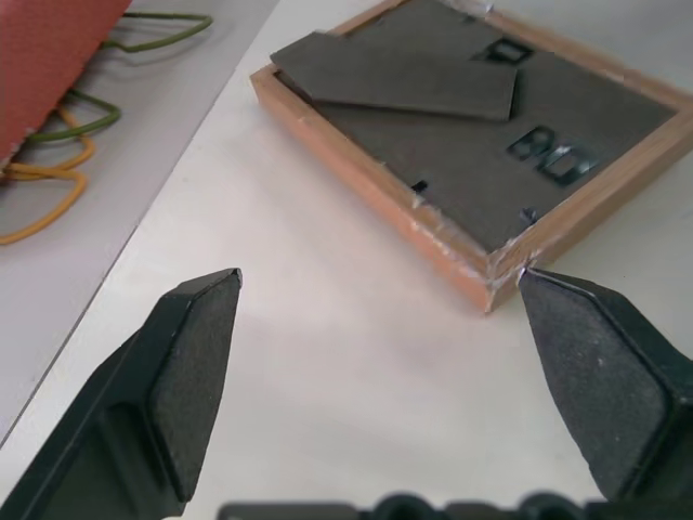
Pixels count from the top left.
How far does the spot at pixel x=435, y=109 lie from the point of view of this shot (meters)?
Close to 0.18 m.
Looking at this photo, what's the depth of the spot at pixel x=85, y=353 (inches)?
6 in.
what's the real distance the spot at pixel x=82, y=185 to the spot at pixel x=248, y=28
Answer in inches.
Roughly 6 in.
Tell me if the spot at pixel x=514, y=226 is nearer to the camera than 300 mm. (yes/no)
Yes.
